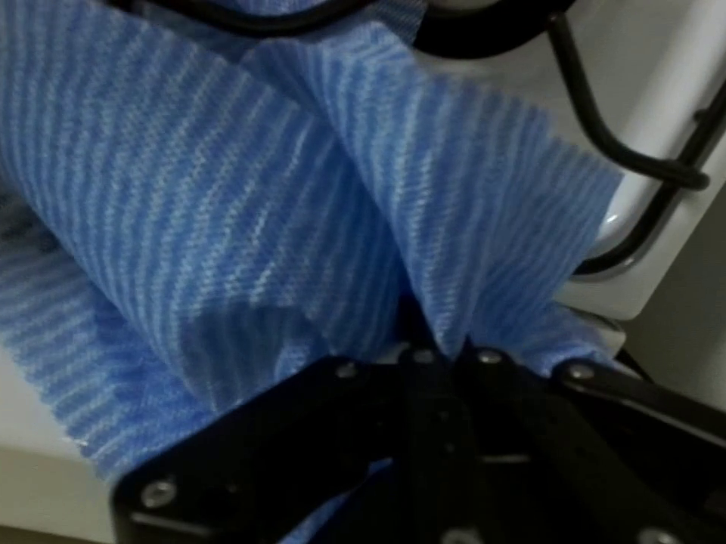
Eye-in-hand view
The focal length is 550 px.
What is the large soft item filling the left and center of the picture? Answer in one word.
Cloth
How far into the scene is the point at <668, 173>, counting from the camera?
8.3 in
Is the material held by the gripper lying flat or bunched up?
Bunched up and creased
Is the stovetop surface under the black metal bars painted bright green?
No, the stovetop surface is white.
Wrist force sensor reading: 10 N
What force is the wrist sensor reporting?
The wrist sensor is reporting a force of 10 N.
